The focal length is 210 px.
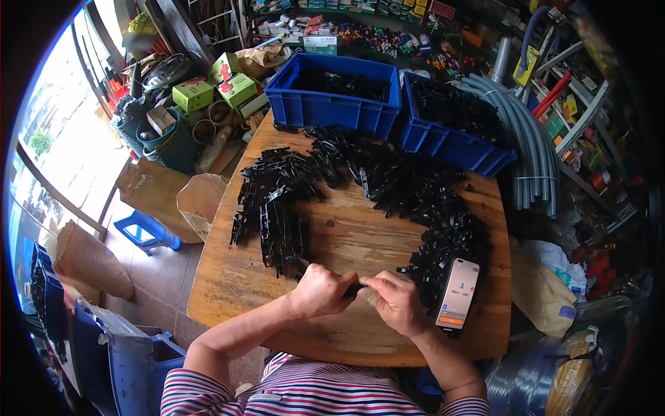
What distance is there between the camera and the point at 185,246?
1133mm

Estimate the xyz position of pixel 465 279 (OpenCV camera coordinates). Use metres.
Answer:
(0.261, 0.128, 0.356)

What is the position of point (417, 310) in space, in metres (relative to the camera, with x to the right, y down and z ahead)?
(0.115, 0.132, 0.262)

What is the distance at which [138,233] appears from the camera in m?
0.986

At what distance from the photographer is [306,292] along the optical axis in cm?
29.5

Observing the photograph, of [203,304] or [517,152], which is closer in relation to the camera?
[203,304]

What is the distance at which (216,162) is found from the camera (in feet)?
3.734

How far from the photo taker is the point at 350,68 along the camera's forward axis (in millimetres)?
574

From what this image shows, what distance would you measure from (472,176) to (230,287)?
0.679 metres

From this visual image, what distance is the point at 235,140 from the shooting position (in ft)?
4.038

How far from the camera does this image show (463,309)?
0.342 meters

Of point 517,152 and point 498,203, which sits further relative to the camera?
point 517,152

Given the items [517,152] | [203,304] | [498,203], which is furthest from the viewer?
[517,152]

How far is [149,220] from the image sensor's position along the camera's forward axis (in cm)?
87.1

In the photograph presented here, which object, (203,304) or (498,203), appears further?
(498,203)

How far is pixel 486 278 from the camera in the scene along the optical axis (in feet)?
1.304

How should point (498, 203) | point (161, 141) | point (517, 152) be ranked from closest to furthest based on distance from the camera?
point (498, 203) → point (517, 152) → point (161, 141)

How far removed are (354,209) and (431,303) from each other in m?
0.254

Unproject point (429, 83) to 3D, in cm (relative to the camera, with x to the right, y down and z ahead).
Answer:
(26.6, -37.4, 47.2)

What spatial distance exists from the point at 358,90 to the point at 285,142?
0.266 m

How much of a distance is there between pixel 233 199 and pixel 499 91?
3.518ft

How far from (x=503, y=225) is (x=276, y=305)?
1.961ft

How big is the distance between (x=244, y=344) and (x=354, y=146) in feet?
1.564
